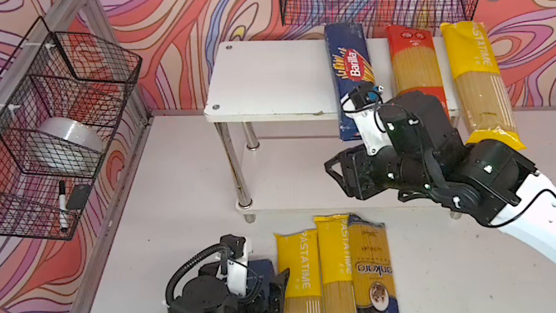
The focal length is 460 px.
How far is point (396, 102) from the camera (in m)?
0.534
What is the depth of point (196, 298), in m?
0.582
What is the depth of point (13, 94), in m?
0.728
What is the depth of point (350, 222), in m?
0.983
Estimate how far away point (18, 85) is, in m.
0.743
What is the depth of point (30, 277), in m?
0.821
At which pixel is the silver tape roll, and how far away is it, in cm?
(83, 134), 75.0 cm
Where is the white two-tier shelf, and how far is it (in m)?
(253, 84), 0.788 m
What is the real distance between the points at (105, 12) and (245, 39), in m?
0.311
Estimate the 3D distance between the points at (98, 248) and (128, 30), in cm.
50.5
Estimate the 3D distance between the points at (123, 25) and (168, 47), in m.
0.108
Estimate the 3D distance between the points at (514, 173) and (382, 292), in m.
0.486
